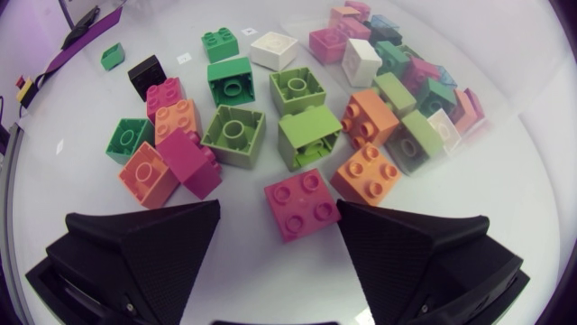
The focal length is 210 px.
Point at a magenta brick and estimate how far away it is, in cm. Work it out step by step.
Pixel: (302, 204)
Edges: (273, 216), (330, 193)
Size in pixels = sqrt((330 - 273)^2 + (216 - 193)^2) = 61 px
Physical size ≈ 3.2 cm
Depth = focal length * physical size / size in pixels = 210 * 3.2 / 61 = 11.0 cm
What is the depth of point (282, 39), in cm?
17.1
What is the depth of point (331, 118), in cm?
11.3
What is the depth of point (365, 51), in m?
0.115
